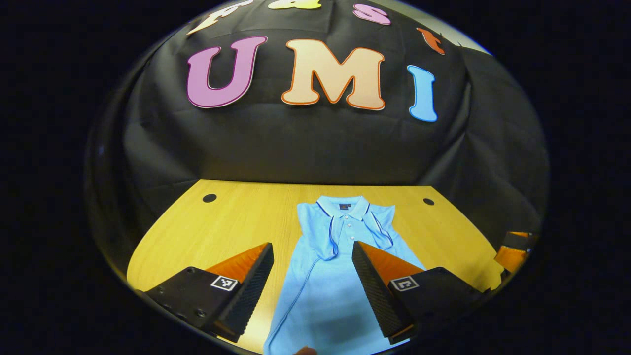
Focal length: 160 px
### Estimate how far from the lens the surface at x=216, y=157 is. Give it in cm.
48.5 cm

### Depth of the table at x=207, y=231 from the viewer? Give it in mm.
316 mm

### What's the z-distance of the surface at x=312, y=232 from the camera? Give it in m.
0.352 m

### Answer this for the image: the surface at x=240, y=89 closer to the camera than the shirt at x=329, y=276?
No

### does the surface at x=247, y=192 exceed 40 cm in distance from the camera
Yes

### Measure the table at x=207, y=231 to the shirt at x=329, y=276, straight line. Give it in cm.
31.9 cm

